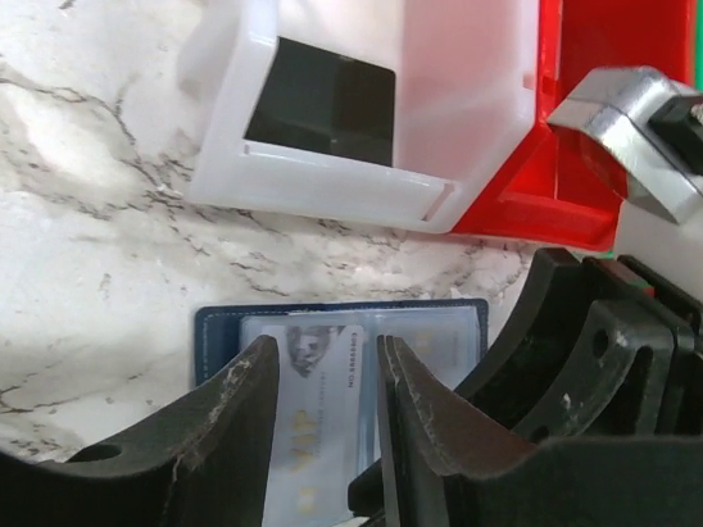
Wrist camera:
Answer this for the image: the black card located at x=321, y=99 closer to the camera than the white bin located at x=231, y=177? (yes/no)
No.
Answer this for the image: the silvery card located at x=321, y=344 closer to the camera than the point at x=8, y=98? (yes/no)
No.
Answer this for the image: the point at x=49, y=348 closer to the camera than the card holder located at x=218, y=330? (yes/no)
Yes.
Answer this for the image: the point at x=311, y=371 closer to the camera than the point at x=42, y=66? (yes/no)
No.
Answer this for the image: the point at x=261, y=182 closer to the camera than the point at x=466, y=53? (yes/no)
Yes.
